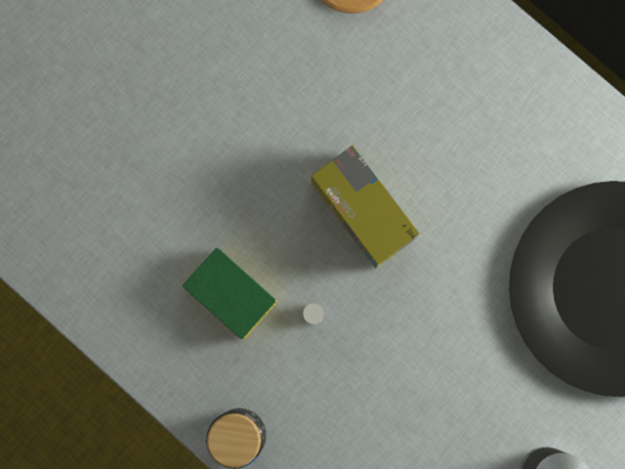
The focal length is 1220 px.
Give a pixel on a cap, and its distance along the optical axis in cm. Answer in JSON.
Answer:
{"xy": [313, 314], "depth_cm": 148.4}

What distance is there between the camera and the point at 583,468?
1357 mm

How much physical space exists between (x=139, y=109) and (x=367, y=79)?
28.9cm

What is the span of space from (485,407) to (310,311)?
0.24 metres

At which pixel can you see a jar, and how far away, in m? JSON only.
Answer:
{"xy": [235, 438], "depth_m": 1.388}

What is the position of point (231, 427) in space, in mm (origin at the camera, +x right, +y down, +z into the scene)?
(-92, 219, 1390)

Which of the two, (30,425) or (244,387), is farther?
(30,425)

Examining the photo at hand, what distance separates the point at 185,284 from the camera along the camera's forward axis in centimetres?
147.5

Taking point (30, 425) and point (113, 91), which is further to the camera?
point (30, 425)

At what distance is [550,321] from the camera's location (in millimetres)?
1494

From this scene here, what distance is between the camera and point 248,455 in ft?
4.55

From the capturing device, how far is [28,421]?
7.729 ft

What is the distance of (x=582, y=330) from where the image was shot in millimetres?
1497

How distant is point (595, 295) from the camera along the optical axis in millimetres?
1501

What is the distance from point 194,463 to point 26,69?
1043 mm

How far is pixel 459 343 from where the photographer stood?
4.923 feet

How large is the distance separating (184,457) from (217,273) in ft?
3.15

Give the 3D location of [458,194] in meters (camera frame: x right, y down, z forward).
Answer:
(0.181, -0.049, 1.518)
